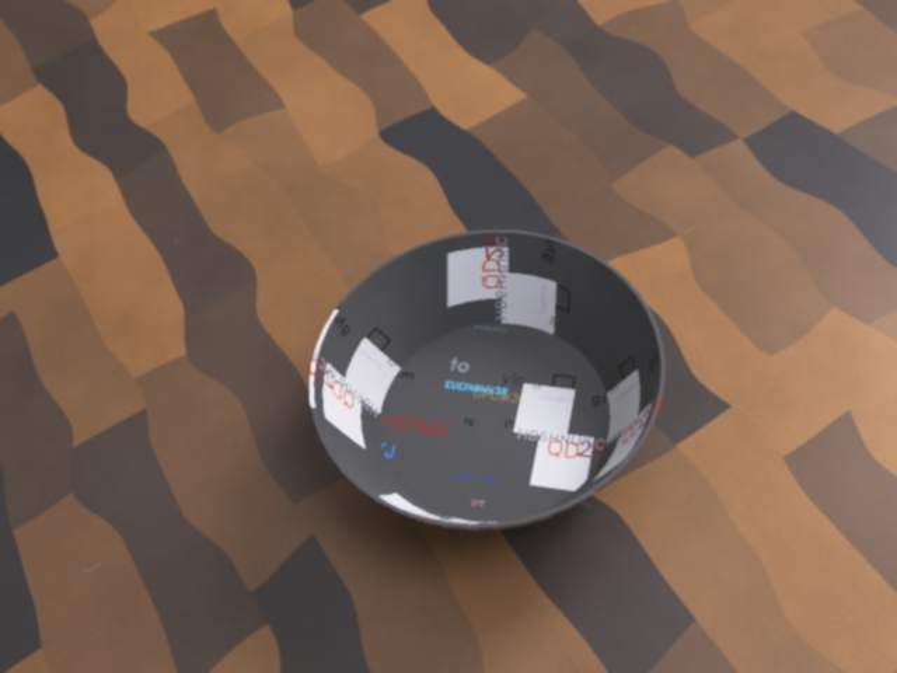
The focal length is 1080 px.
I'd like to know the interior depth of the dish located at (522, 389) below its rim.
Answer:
0.026 meters
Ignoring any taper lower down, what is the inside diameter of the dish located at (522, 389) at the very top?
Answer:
0.088 meters
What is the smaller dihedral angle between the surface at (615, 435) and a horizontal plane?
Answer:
60°
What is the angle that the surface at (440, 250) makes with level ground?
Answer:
70°
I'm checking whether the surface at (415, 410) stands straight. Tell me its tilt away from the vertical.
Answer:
90°
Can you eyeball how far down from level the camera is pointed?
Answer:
54°
